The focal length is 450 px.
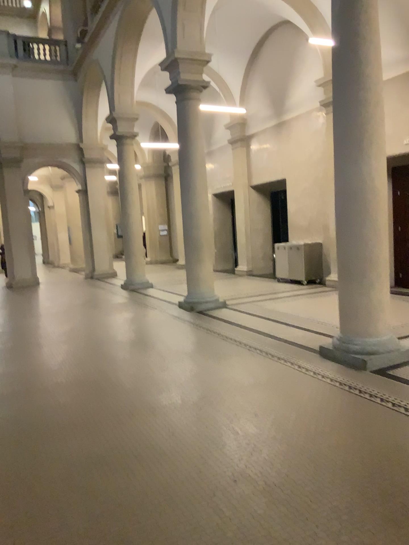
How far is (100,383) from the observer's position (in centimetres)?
461

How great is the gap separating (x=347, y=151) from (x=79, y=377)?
3695 mm

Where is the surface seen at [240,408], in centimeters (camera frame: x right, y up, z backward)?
(31, -120, -383)

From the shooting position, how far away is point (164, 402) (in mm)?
4043

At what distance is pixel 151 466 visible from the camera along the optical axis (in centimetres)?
299

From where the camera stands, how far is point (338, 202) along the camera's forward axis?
4832 mm

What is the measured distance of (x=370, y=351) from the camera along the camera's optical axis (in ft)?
15.5

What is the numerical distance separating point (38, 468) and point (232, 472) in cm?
131

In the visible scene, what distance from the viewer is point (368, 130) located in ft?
15.4

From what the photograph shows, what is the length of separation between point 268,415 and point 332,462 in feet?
2.68

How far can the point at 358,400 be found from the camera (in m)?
3.87

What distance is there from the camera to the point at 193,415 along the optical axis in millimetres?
3746

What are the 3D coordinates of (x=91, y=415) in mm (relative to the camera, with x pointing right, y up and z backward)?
(-956, -1270, -3869)

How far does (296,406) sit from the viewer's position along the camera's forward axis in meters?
3.81

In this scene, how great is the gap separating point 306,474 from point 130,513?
3.55 feet

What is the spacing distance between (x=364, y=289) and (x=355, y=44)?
2.52 m

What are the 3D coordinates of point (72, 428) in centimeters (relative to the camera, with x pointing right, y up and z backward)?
(-106, -130, -365)
